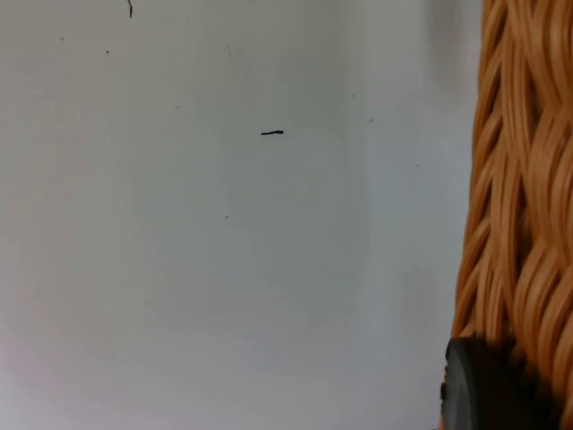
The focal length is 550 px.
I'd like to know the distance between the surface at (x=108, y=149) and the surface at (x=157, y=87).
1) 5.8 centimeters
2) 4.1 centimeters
2
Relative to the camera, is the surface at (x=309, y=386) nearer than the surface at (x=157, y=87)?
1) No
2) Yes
1
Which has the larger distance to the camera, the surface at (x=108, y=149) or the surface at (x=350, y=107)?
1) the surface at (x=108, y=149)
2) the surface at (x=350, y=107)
2
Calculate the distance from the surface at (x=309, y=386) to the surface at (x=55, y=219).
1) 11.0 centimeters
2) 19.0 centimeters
2
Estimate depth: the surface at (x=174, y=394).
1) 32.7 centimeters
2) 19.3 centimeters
1
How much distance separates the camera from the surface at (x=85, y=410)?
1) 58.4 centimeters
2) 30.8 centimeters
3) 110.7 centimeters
2
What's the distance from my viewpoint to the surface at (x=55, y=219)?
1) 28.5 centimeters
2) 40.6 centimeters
1
